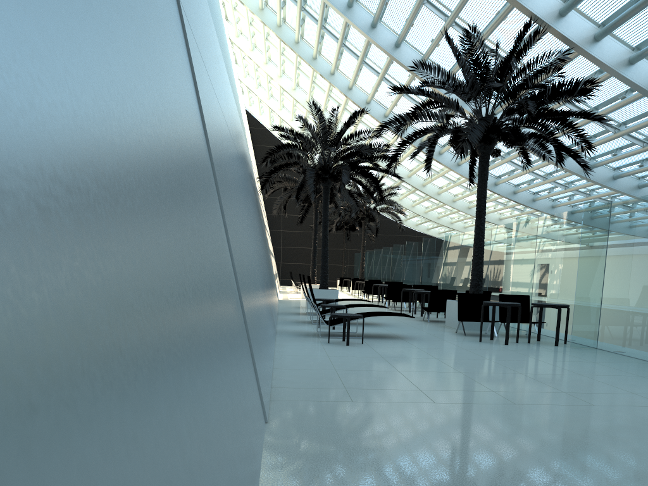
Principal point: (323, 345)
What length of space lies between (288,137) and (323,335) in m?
8.60

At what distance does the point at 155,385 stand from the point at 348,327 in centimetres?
802

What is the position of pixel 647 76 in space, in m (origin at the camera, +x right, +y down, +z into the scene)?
(7.29, -6.05, 12.42)

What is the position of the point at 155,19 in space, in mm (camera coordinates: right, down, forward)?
(-835, -1622, 2742)

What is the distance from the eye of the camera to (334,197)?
78.6 feet

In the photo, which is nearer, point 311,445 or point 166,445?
point 166,445

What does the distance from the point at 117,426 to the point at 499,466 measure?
3.12m

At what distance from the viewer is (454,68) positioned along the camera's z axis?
1679 cm

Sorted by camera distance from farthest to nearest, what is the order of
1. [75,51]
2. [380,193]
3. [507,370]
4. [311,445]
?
[380,193] → [507,370] → [311,445] → [75,51]

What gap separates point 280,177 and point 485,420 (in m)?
20.1

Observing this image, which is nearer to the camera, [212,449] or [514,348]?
[212,449]

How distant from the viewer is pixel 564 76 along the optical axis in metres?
10.6

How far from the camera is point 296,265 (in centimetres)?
4296

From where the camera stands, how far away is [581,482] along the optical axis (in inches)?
136

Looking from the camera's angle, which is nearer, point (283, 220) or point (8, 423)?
point (8, 423)

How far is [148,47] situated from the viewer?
2341mm

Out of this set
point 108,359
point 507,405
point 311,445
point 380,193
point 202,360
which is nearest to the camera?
point 108,359

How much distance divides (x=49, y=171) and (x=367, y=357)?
24.1ft

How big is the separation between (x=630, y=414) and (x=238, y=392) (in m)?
4.05

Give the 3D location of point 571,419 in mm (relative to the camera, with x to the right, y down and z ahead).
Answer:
(2233, 669, 4973)

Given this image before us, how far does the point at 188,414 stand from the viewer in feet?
5.67

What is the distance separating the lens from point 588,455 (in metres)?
3.98

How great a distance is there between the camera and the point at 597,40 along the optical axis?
12189mm
